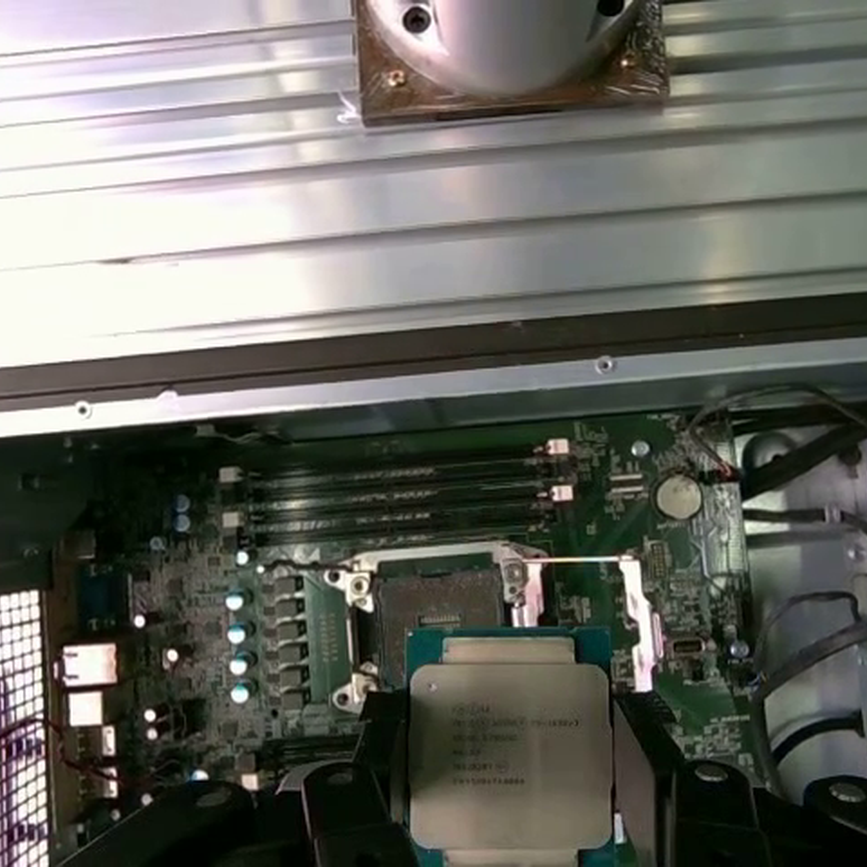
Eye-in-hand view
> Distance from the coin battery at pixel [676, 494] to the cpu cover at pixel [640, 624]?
6.1 cm
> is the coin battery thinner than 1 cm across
no
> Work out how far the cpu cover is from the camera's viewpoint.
32.3 cm
